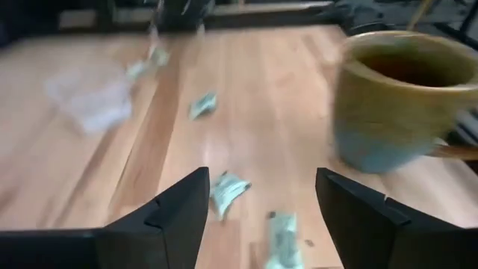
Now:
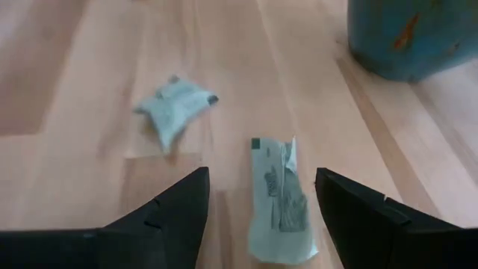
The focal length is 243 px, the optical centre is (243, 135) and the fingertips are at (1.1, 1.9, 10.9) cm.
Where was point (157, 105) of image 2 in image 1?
[216, 190]
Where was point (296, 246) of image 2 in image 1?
out of view
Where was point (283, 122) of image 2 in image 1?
[289, 201]
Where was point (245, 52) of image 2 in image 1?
[268, 154]
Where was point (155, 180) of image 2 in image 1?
[214, 235]
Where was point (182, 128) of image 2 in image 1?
[230, 204]
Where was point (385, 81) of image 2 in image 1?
[361, 173]
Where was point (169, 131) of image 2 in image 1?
[223, 206]
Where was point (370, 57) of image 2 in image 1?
[348, 158]
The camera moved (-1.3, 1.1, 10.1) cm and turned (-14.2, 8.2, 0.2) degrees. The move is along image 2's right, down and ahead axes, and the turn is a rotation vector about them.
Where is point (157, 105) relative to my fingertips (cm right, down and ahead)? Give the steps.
Match in image 1: (216, 190)
Lens distortion: small
Corrected for the turn = (216, 190) rotated by (14.2, -8.2, -0.2) degrees = (181, 130)
Disparity in y = 130 - 105 = 25 px
Pixels from centre = 130 - 135 = -5 px
Depth = (focal length × move down - pixels from centre × move ahead) / disparity = (243 × 1.1 - (-5) × 10.1) / 25 = (267.3 - (-50.5)) / 25 = 317.8 / 25 = 12.7 cm
Right of the camera = (x - centre x) × depth / focal length = (157 - 243) × 12.7 / 243 = -4.5 cm
Down from the camera = (y - centre y) × depth / focal length = (105 - 135) × 12.7 / 243 = -1.6 cm
From the fingertips = (right, down, depth) - fingertips = (-4.5, -1.6, 12.7) - (1.1, 1.9, 10.9) = (-5.6, -3.5, 1.8) cm
Would the fingertips close on that exact spot? no
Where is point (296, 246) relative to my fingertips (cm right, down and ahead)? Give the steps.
Match in image 1: out of view, so can't triangulate
Depth ≈ 9.8 cm
Right of the camera = (x - centre x) × depth / focal length = (296 - 243) × 9.8 / 243 = 2.1 cm
Down from the camera = (y - centre y) × depth / focal length = (246 - 135) × 9.8 / 243 = 4.5 cm
From the fingertips = (right, down, depth) - fingertips = (2.1, 4.5, 9.8) - (1.1, 1.9, 10.9) = (1.0, 2.6, -1.1) cm
Would the fingertips close on that exact spot? no
